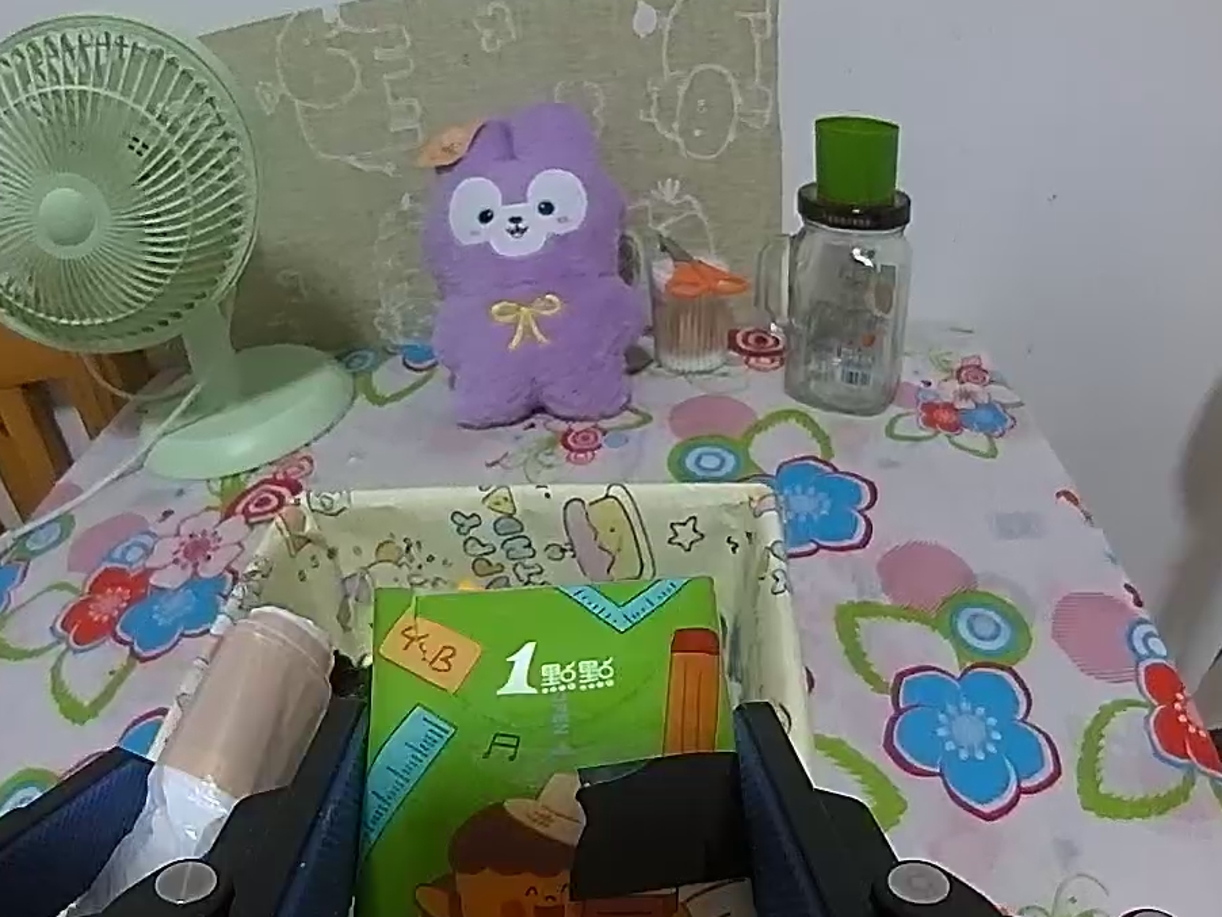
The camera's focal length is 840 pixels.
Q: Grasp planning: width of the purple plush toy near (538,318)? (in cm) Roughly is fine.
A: Just about 12 cm.
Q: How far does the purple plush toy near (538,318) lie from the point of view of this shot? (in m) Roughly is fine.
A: Approximately 0.51 m.
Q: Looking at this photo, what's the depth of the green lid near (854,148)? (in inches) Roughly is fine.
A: Somewhere near 17 in.
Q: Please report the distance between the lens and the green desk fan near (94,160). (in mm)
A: 372 mm or so.
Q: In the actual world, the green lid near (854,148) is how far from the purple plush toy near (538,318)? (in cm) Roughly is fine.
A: They're about 22 cm apart.
